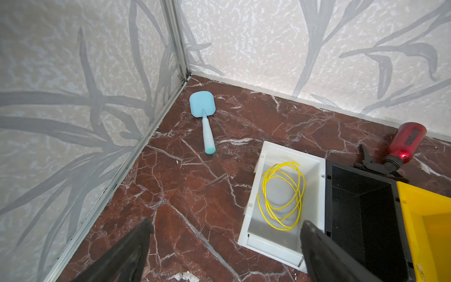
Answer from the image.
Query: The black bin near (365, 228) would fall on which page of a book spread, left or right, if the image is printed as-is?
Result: Right.
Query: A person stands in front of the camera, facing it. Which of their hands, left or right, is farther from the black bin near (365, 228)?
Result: Right.
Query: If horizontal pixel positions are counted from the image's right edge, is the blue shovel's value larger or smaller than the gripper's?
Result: Larger.
